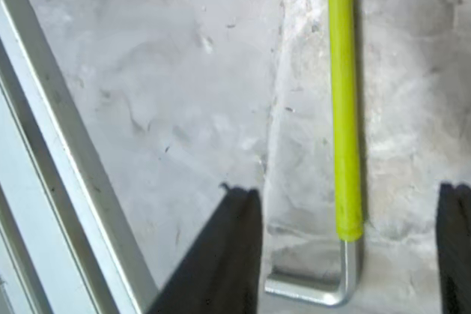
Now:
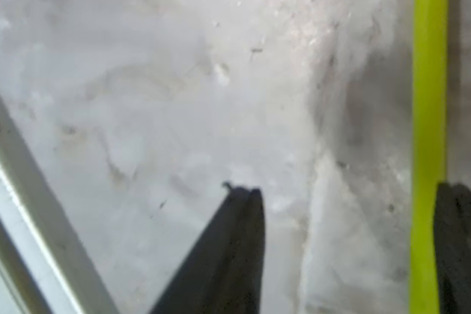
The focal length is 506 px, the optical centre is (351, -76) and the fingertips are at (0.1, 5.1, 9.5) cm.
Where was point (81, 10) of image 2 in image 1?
[117, 4]
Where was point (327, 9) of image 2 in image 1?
out of view
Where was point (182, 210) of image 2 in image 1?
[181, 152]
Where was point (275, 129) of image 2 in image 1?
[243, 84]
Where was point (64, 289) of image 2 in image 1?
[99, 225]
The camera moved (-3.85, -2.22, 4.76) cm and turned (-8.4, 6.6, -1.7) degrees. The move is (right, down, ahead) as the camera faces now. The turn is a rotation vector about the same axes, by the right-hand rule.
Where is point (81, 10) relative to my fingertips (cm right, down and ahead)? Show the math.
Match in image 1: (117, 4)
Lens distortion: small
Corrected for the turn = (117, 4) rotated by (8.4, -6.6, 1.7) degrees = (44, -76)
Disparity in y = -76 - 10 = -86 px
Pixels from centre = -76 - (-76) = 0 px
Depth = (focal length * move down - pixels from centre * move ahead) / disparity = (506 * (-2.22) - 0 * 4.76) / (-86) = (-1123.32 - 0) / (-86) = -1123.32 / (-86) = 13.1 cm
Right of the camera = (x - centre x) * depth / focal length = (81 - 351) * 13.1 / 506 = -7.0 cm
Down from the camera = (y - centre y) * depth / focal length = (10 - (-76)) * 13.1 / 506 = 2.2 cm
From the fingertips = (right, down, depth) - fingertips = (-7.0, 2.2, 13.1) - (0.1, 5.1, 9.5) = (-7.1, -2.9, 3.6) cm
Between the fingers? no
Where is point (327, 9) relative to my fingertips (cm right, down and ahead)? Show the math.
Match in image 1: out of view, so can't triangulate
Depth ~ 11.6 cm
Right of the camera ~ -0.5 cm
Down from the camera ~ 1.8 cm
From the fingertips = (right, down, depth) - fingertips = (-0.5, 1.8, 11.6) - (0.1, 5.1, 9.5) = (-0.6, -3.3, 2.1) cm
Between the fingers? no
